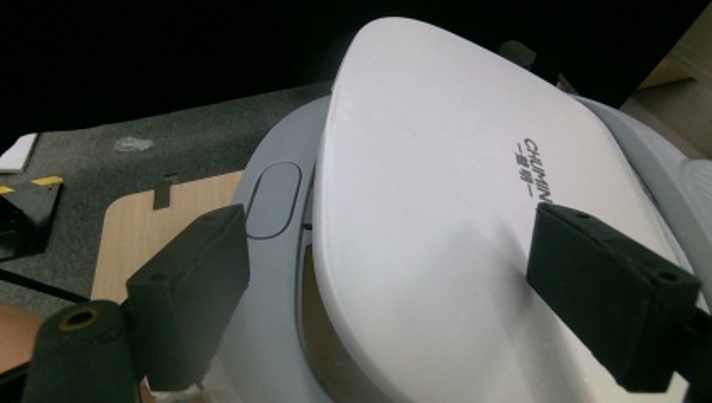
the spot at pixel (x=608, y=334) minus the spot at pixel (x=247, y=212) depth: -3.4 in
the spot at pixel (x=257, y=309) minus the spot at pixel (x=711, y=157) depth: -50.0 in
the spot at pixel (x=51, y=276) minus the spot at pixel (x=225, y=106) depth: -18.6 in
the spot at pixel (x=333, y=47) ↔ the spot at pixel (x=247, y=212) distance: 53.3 in
